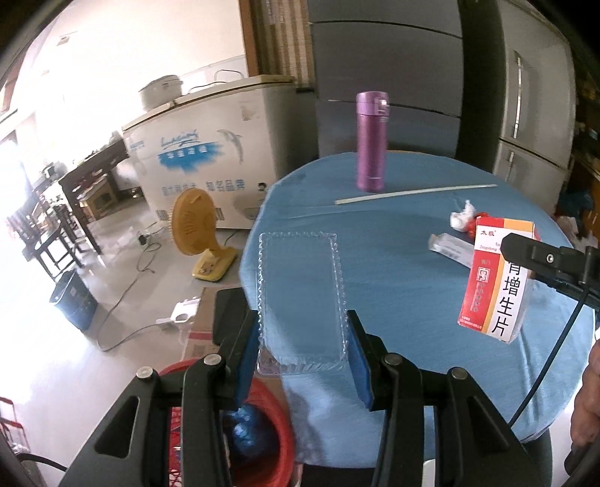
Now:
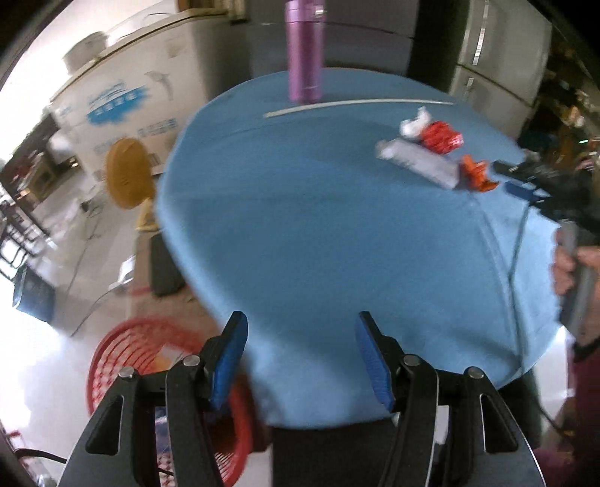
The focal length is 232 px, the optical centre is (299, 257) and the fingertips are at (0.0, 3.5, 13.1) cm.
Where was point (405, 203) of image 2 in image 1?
[448, 292]
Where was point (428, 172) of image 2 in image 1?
[470, 263]
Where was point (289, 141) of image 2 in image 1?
[354, 230]
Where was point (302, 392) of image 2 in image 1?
[345, 438]
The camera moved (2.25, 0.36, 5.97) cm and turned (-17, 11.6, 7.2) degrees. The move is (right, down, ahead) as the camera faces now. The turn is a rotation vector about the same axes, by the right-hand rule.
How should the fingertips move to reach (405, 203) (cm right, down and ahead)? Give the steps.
Match in image 1: (448, 292)
Lens distortion: too large to triangulate
Estimated depth: about 24.4 cm
Right of the camera: about 12.3 cm
Down from the camera: about -6.3 cm
Offset = (right, down, depth) - fingertips = (12.3, -6.3, 24.4) - (0.0, 3.5, 13.1) = (12.3, -9.8, 11.3) cm
Would closing now pinch that exact spot? no
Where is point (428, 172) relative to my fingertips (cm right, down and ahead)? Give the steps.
Match in image 1: (470, 263)
Lens distortion: too large to triangulate
Estimated depth: about 26.2 cm
Right of the camera: about 17.5 cm
Down from the camera: about -11.5 cm
Offset = (right, down, depth) - fingertips = (17.5, -11.5, 26.2) - (0.0, 3.5, 13.1) = (17.5, -15.0, 13.1) cm
Would closing now pinch that exact spot? no
